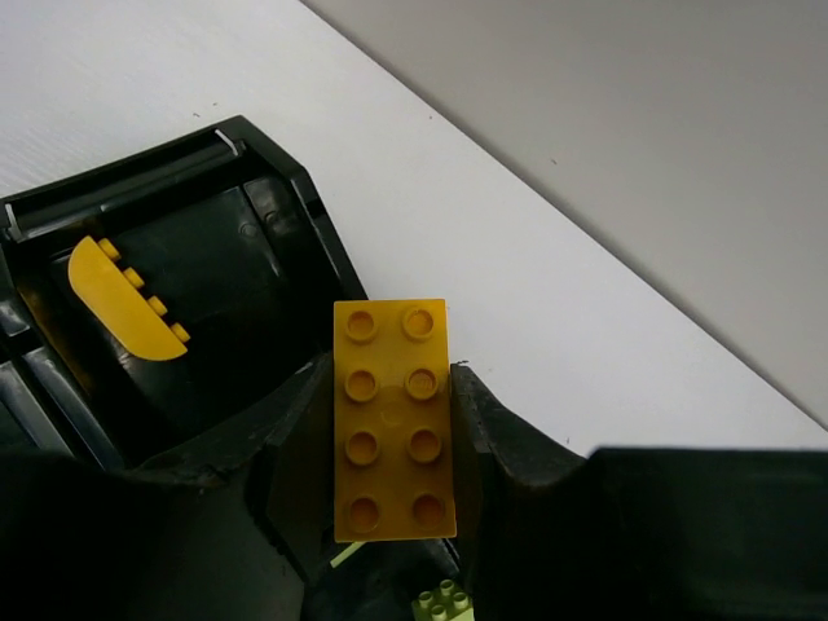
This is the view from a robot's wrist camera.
<question>Could you estimate how far the yellow brick at [392, 430] is from the fingertips of the gripper, in inches?</question>
<answer>About 0.9 inches.</answer>
